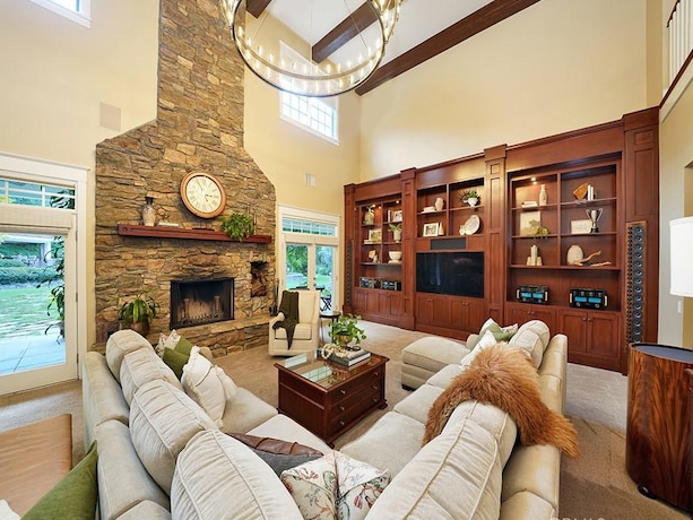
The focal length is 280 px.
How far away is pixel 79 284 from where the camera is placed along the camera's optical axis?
10.8 feet

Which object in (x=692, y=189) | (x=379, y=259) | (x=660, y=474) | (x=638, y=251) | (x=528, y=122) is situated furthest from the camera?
(x=379, y=259)

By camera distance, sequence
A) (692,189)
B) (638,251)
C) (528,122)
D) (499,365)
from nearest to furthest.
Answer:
(499,365)
(692,189)
(638,251)
(528,122)

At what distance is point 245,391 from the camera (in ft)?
6.92

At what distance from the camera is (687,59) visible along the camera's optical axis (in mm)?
2611

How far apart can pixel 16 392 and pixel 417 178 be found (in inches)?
247

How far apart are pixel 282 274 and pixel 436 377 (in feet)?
11.9

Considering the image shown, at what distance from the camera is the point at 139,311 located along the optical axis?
3.36 metres

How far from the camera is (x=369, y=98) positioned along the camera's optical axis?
6798 mm

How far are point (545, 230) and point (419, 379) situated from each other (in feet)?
10.2

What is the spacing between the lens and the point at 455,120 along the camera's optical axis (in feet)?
17.6

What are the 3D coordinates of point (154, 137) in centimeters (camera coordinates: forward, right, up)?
(385, -263, 167)

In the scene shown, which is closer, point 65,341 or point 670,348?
point 670,348

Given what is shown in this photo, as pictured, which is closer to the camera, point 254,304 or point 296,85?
point 296,85

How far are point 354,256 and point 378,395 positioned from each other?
422cm

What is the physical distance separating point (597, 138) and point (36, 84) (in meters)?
6.73

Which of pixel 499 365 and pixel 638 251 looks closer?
pixel 499 365

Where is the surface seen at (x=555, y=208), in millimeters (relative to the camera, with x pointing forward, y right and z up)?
(4365, 3145, 772)

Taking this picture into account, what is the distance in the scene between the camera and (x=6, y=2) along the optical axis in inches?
114

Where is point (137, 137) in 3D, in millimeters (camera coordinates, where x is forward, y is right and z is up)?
(3714, -2757, 1611)

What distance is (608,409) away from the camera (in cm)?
269

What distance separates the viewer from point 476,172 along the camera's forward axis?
4.87 metres

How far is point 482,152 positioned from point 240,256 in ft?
14.5
